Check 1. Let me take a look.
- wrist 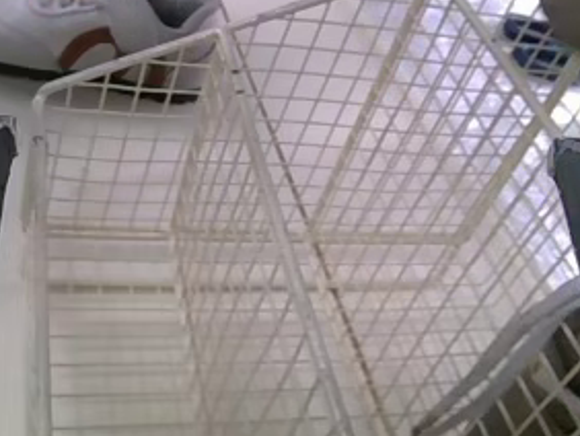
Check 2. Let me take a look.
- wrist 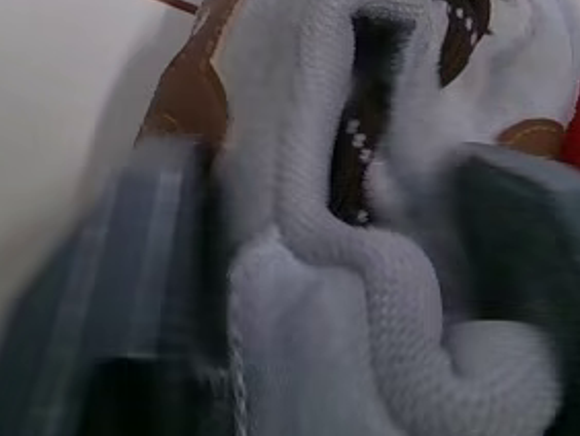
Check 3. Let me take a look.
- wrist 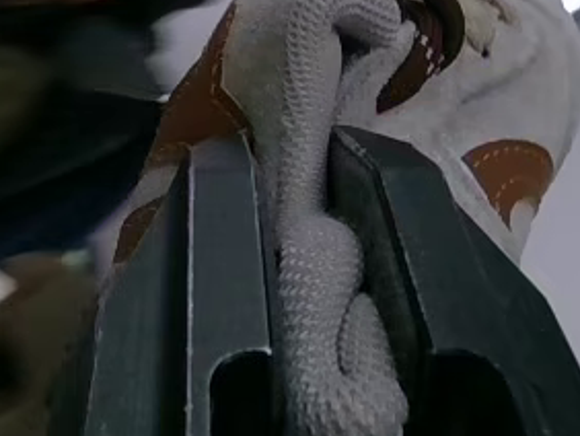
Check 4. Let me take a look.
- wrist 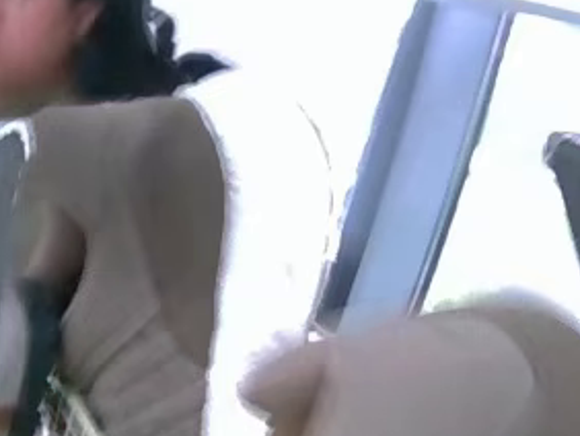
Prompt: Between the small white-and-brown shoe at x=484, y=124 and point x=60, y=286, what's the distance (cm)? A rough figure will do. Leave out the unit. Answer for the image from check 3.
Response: 24

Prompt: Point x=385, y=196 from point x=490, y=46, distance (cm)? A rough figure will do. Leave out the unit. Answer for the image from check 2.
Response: 4

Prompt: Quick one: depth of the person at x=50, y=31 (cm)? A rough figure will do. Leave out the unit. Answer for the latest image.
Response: 90

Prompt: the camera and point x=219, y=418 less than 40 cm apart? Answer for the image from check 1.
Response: Yes.

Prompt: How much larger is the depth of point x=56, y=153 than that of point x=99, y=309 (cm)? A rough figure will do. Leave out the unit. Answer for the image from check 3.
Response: 85

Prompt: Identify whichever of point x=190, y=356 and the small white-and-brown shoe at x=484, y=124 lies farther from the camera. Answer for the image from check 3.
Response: small white-and-brown shoe at x=484, y=124

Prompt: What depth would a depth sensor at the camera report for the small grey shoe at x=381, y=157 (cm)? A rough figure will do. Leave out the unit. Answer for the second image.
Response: 9

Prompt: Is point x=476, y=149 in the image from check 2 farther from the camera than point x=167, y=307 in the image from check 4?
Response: No.

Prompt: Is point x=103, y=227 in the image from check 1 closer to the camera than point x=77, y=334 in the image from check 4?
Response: No.

